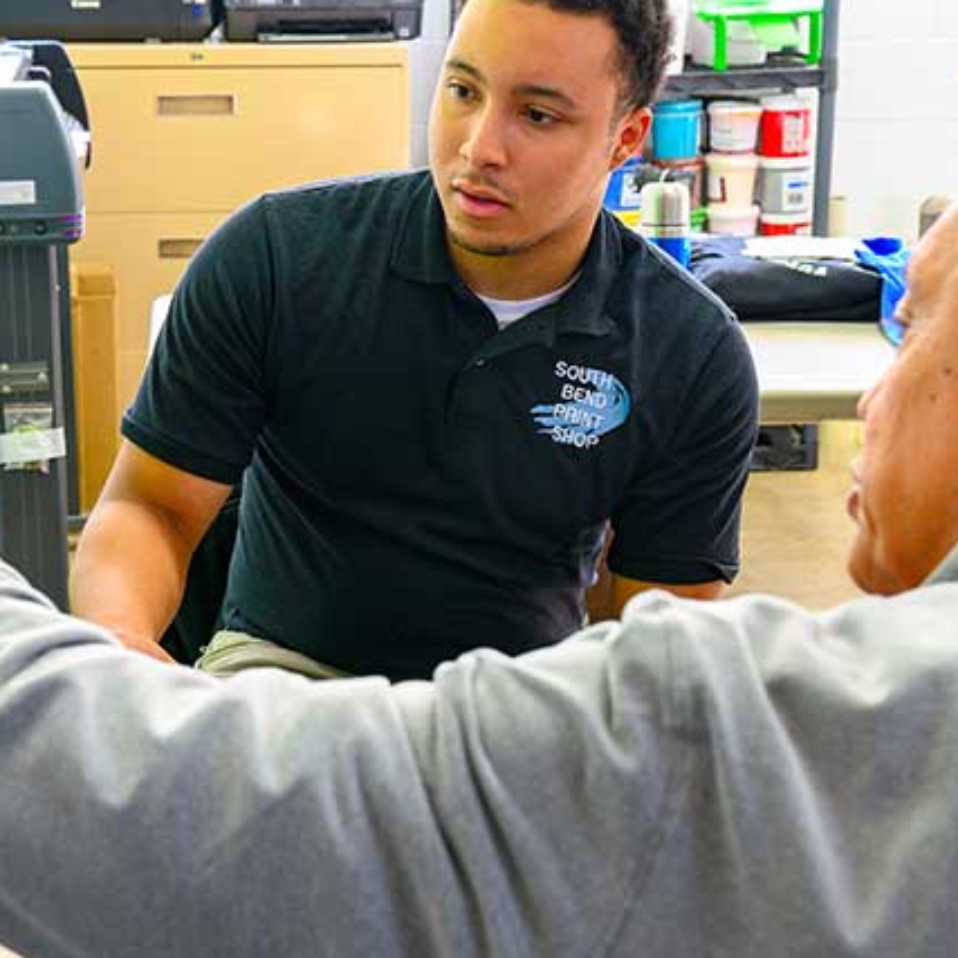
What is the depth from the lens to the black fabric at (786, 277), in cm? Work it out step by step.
Edge pixels: (691, 269), (880, 298)
True size across the view ≈ 29.6 cm
Size in the image = √((880 − 691)² + (298 − 269)²) = 191 px
Focal length ≈ 1900 px
Depth = focal length × true size ÷ size in the image = 1900 × 29.6 ÷ 191 = 294.5 cm
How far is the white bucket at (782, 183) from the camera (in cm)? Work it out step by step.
Edge pixels: (785, 157), (785, 217)
True size across the view ≈ 15.1 cm
Size in the image = 217 − 157 = 60 px
Depth = focal length × true size ÷ size in the image = 1900 × 15.1 ÷ 60 = 478.2 cm
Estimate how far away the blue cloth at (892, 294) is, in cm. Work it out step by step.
Edge pixels: (900, 238), (889, 342)
True size across the view ≈ 16.4 cm
Size in the image = √((900 − 889)² + (342 − 238)²) = 105 px
Depth = focal length × true size ÷ size in the image = 1900 × 16.4 ÷ 105 = 296.8 cm
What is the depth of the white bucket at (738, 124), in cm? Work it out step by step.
Edge pixels: (707, 127), (759, 127)
True size across the view ≈ 13.0 cm
Size in the image = 759 − 707 = 52 px
Depth = focal length × true size ÷ size in the image = 1900 × 13.0 ÷ 52 = 475.0 cm
